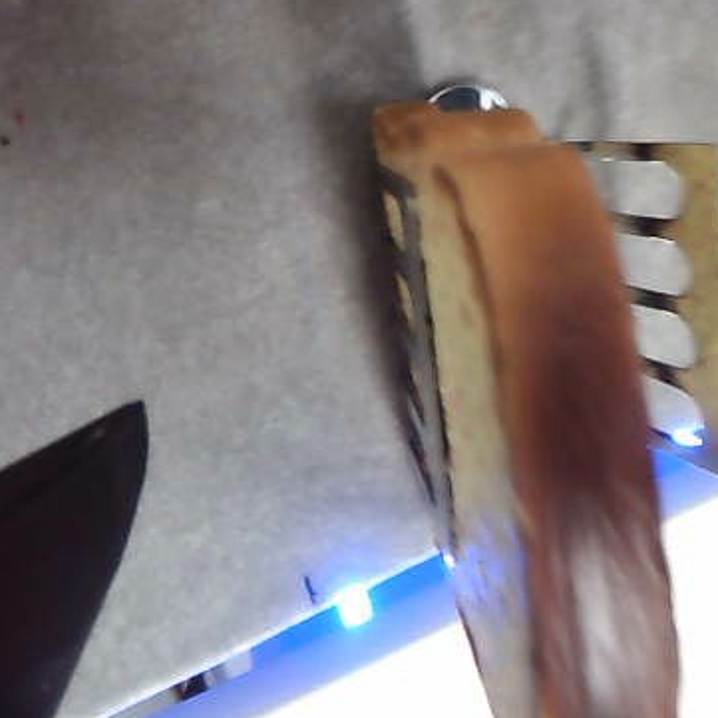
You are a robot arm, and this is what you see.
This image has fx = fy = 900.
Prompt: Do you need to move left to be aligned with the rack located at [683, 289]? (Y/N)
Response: N

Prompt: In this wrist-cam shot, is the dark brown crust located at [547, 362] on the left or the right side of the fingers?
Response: right

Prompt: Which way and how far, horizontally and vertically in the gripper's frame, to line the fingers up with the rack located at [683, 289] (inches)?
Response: right by 2.3in, down by 0.8in

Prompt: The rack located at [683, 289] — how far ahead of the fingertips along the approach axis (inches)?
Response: 3.8in

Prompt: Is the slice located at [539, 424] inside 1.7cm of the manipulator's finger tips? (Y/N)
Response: N

